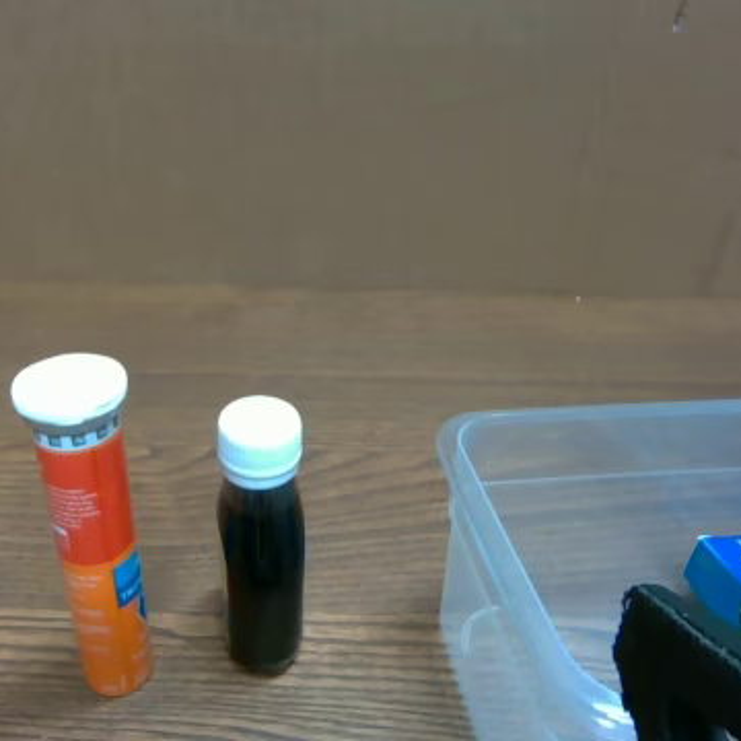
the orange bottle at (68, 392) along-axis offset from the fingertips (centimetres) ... 10
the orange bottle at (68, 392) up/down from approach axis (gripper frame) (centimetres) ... 2 down
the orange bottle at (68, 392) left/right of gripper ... left
